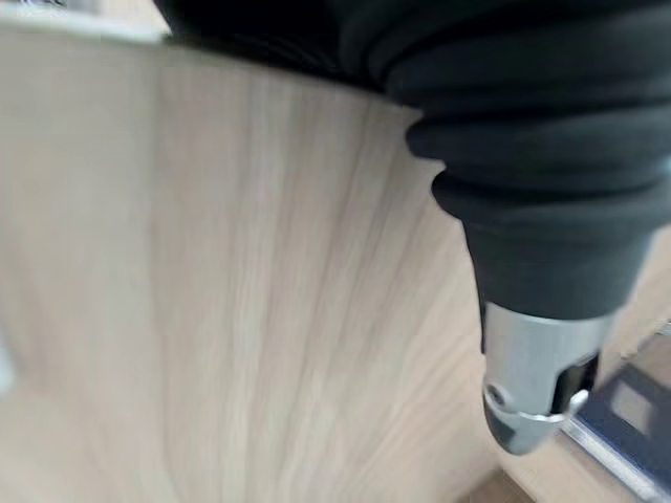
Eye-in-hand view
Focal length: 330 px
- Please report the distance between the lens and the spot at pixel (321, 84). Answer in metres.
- 0.061 m
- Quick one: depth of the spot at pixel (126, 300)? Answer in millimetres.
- 68 mm
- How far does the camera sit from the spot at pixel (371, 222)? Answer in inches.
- 3.4 in
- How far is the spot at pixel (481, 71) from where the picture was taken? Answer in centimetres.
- 4.7 cm
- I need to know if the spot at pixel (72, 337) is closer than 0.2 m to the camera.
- yes
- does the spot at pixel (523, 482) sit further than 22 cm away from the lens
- yes
